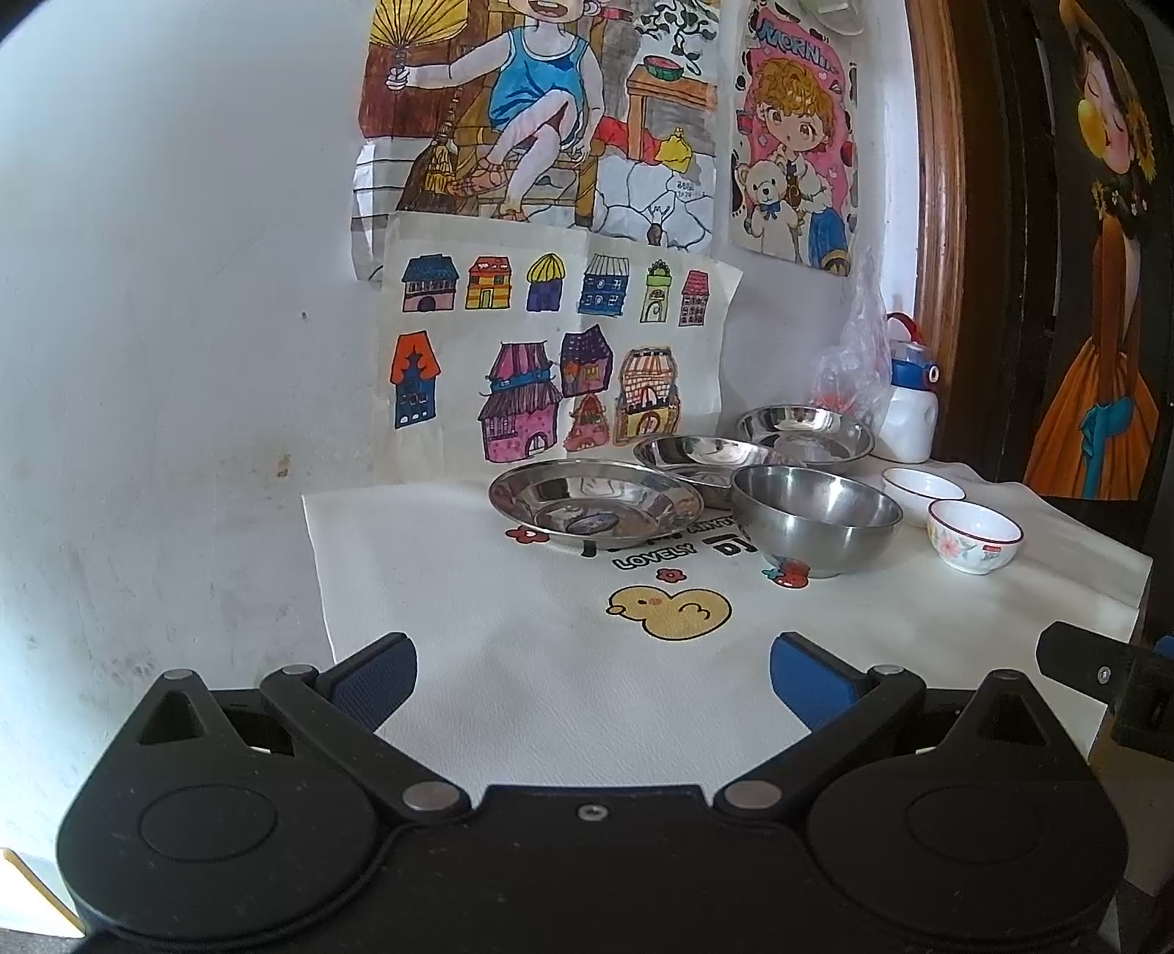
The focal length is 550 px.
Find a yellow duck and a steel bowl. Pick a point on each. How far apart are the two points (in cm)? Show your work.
Yellow duck: at (690, 614), depth ≈ 30.9 cm
Steel bowl: at (605, 501), depth ≈ 44.6 cm
Difference across the image ≈ 8.0 cm
Depth difference = 44.6 - 30.9 = 13.7 cm
Total distance = √(difference across the image² + depth difference²) = √(8.0² + 13.7²) = 15.9 cm
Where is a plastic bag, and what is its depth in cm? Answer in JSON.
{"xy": [853, 372], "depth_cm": 62.1}
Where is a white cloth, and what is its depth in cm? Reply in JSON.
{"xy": [536, 687], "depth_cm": 24.2}
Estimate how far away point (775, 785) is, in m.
0.060
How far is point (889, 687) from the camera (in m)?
0.081
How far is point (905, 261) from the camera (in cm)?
68.1
